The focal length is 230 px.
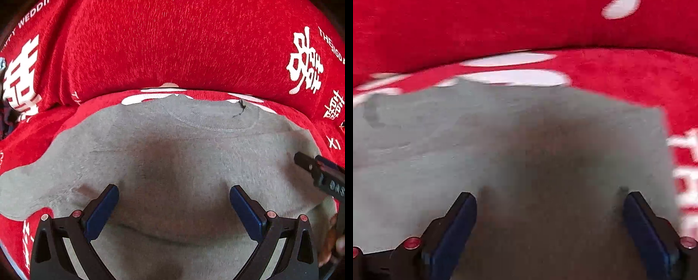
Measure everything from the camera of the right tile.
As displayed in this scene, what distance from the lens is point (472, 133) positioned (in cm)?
17.4

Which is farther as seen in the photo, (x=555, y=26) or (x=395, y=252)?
(x=555, y=26)

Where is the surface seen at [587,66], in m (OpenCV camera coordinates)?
(0.062, -0.076, 0.225)

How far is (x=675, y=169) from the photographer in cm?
13.6

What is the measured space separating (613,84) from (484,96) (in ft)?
0.388

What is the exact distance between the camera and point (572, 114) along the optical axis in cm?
16.8

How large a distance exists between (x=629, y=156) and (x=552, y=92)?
0.081m

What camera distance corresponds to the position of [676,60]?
21.9 centimetres

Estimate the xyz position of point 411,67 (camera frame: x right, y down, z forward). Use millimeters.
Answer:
(-146, -90, 259)

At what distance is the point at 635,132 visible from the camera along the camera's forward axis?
149mm

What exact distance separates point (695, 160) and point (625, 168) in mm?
61

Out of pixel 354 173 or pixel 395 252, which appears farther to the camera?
pixel 354 173

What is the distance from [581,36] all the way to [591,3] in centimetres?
4.3

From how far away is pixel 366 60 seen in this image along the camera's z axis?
0.772 feet

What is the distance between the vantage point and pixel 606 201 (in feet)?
0.406

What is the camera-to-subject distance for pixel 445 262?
3.03 inches

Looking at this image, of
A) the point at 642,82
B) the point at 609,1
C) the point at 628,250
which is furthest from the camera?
the point at 642,82

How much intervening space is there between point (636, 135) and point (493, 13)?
0.543ft

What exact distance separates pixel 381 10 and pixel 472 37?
0.353 ft

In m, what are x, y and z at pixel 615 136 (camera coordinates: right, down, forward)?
(0.060, -0.002, 0.150)

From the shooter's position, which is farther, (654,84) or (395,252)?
(654,84)

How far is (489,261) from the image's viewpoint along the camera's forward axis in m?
0.115

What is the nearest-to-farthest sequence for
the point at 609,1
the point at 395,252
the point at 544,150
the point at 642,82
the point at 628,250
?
the point at 395,252 → the point at 628,250 → the point at 544,150 → the point at 609,1 → the point at 642,82
